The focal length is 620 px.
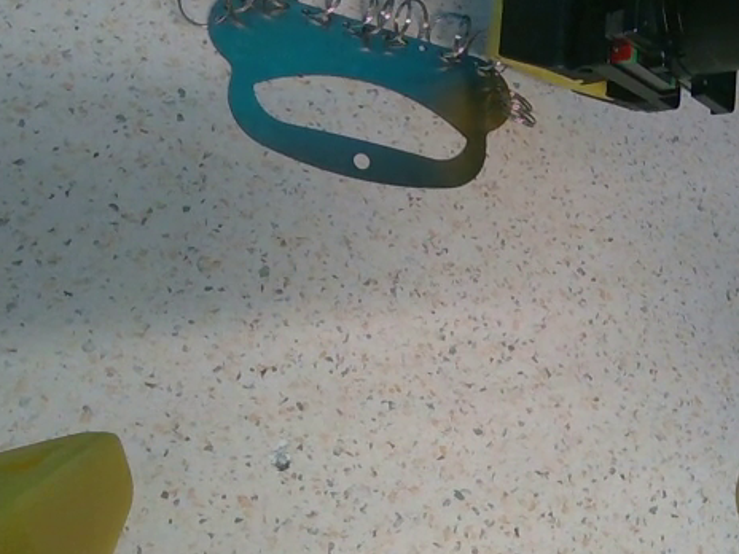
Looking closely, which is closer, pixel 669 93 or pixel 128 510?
pixel 128 510

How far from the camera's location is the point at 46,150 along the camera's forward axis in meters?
0.240

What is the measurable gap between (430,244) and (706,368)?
16.1 centimetres

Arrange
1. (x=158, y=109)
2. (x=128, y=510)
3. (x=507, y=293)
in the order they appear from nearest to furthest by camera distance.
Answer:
(x=128, y=510), (x=158, y=109), (x=507, y=293)

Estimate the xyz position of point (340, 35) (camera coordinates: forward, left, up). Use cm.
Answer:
(29.5, 1.4, 11.6)

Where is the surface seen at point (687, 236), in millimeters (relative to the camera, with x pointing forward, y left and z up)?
(330, -177, 22)

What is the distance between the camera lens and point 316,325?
252mm

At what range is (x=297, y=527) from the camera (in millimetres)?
229

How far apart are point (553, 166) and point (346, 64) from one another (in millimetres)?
118

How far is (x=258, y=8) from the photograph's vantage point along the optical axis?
0.285 meters

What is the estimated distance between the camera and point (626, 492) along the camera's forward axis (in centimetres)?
27.3

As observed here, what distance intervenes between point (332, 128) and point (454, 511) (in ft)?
0.561

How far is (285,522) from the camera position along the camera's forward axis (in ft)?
0.750

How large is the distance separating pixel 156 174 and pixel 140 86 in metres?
0.040

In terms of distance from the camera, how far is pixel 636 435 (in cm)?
28.3

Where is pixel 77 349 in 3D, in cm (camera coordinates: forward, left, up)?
(22.4, 10.0, -2.5)

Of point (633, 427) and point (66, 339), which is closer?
point (66, 339)

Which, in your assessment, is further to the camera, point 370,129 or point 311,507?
point 370,129

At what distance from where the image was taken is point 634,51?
214 millimetres

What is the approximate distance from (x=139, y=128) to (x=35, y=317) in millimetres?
82

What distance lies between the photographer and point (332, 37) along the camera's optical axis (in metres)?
0.293

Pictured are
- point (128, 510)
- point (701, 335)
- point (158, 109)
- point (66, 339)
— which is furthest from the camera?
point (701, 335)

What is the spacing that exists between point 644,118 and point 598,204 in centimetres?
7.5
